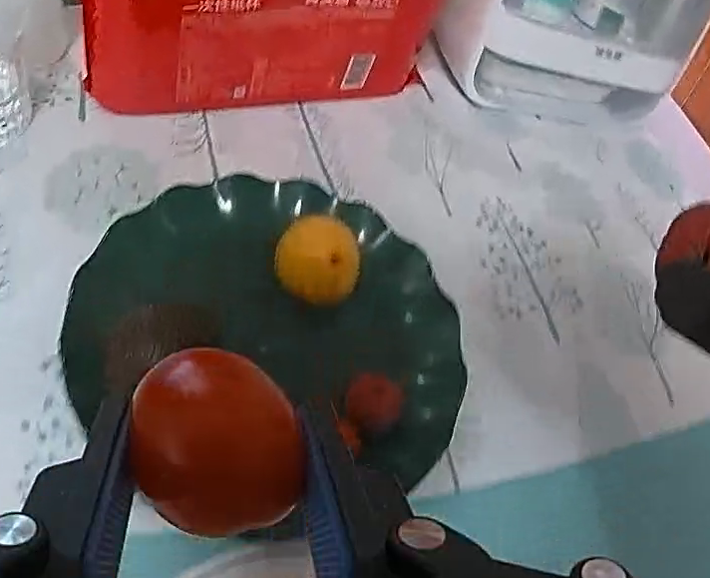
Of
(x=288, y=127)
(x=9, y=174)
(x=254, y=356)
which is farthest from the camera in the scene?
(x=288, y=127)

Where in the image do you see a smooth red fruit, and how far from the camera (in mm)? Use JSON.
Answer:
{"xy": [216, 440], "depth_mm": 102}

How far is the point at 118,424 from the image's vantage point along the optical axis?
0.100 metres

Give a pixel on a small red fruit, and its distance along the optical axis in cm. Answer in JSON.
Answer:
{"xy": [373, 400], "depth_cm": 34.4}

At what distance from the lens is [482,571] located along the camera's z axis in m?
0.072

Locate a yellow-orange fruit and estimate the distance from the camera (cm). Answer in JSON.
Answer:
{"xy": [318, 258], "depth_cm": 36.5}

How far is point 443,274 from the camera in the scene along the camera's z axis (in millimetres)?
447

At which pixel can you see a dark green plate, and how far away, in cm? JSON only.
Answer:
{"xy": [411, 305], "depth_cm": 40.5}

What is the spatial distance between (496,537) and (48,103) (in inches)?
18.37

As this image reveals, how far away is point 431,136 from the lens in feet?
1.734

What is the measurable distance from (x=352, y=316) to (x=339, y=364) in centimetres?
3.6

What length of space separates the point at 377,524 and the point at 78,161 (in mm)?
416

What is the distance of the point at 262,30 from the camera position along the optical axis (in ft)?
1.359

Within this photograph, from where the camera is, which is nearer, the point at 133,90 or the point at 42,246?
the point at 42,246

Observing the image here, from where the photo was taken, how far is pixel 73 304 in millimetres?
329

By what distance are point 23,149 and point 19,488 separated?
0.865 feet

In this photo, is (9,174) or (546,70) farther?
(546,70)

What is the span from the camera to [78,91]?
458 millimetres

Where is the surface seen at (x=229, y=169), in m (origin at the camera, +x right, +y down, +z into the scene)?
(-0.093, -0.090, 0.450)

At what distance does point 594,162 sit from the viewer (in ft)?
1.885

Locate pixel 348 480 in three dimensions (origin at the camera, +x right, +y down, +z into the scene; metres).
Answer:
(0.000, 0.030, 0.093)
